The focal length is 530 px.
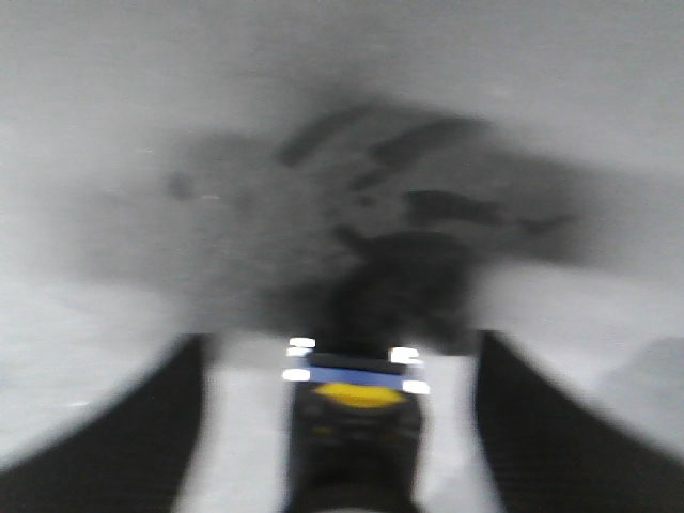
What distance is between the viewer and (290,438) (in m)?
0.112

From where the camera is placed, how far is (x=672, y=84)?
0.394 ft

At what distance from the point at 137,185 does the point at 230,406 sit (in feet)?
0.199

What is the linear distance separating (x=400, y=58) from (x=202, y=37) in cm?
4.5

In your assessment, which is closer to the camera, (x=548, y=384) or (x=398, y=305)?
(x=548, y=384)

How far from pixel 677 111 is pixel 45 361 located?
0.537ft

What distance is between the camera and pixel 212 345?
0.353ft

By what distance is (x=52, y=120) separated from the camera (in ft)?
0.405

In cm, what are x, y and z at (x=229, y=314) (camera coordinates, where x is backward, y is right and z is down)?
(-13.3, -2.8, 1.9)

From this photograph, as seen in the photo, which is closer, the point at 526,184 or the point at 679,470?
the point at 679,470

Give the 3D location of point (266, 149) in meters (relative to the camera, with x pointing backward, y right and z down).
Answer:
(-0.124, -0.017, -0.021)

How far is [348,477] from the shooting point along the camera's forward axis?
0.101 metres

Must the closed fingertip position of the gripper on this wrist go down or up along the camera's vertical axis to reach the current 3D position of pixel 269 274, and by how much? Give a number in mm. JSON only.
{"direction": "up", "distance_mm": 21}

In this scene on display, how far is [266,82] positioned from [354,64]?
0.020 meters

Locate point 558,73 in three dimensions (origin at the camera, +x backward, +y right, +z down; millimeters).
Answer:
(-120, 49, -38)

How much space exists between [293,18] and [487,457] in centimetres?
10.0

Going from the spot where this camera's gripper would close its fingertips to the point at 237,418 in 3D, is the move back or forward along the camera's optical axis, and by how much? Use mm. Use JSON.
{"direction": "forward", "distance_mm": 18}

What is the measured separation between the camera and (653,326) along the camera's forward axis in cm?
13.2

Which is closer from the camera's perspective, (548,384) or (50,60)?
(548,384)

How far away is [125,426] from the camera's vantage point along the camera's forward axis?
7.9 cm

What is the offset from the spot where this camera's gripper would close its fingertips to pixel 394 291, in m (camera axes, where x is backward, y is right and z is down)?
(-0.011, 0.013, -0.017)

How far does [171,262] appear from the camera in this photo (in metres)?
0.130

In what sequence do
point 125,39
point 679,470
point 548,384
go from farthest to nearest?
point 125,39, point 548,384, point 679,470

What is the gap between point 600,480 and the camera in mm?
66

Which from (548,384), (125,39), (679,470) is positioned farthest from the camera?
(125,39)

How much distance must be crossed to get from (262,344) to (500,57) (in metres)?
0.089

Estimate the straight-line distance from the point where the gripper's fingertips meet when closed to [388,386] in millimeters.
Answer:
12
